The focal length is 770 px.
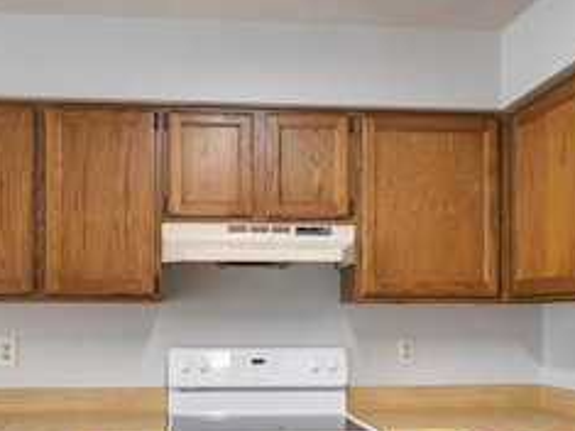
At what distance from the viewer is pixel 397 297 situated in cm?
301

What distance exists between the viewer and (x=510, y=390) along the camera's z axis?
3.32 metres

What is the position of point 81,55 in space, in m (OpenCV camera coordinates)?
(-0.77, -0.58, 2.95)

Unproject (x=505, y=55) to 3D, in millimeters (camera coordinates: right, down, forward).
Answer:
(842, -604, 3148)

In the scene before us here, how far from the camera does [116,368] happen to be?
123 inches

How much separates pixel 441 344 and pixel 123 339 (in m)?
1.37

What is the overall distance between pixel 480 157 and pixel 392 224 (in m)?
0.45

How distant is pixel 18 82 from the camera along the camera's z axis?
2.90 metres

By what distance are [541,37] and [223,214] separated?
129cm

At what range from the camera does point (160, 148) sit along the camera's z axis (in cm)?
295

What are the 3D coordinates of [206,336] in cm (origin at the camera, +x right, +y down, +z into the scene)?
(-34, 51, 318)

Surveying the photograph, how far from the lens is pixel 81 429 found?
260 cm

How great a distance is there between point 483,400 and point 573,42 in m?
1.51

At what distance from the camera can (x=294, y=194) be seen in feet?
9.86

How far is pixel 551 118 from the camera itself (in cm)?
282

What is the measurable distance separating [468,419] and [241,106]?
1480 mm

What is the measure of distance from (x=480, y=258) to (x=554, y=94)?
26.0 inches

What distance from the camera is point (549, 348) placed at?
10.9 ft
